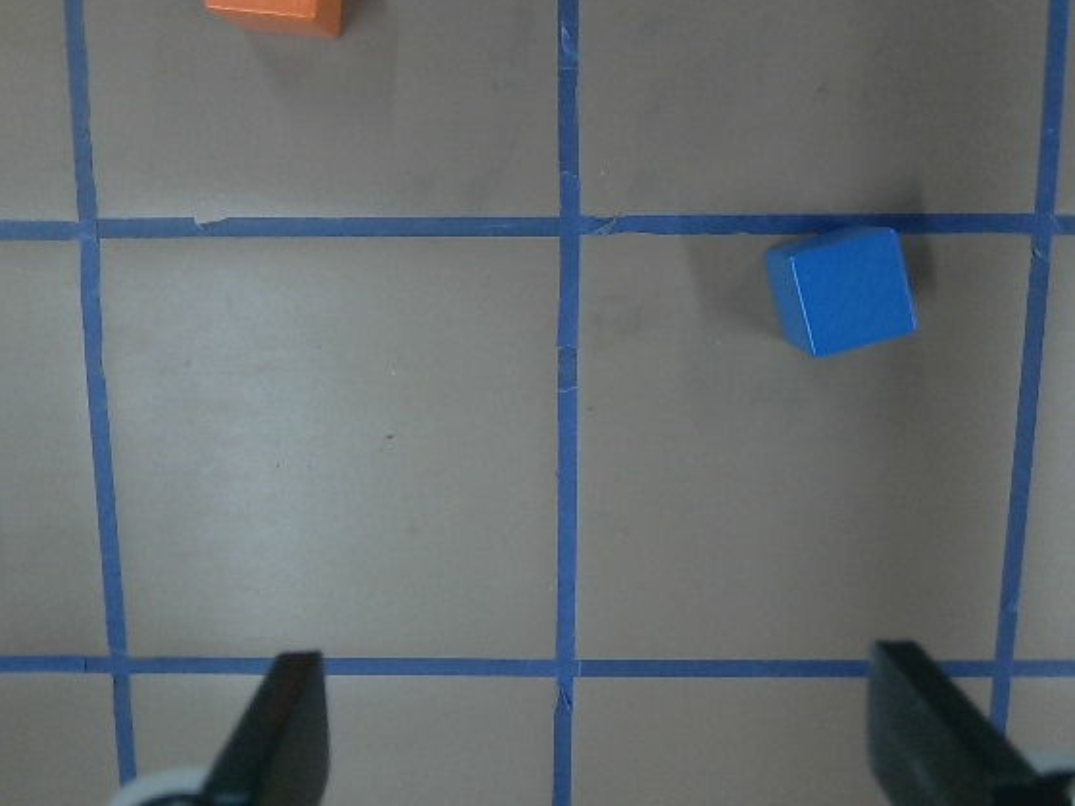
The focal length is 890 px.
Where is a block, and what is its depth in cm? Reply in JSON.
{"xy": [839, 285], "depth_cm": 40.3}
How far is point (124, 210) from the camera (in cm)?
45.4
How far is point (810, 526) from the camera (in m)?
0.476
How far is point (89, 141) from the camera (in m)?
0.449
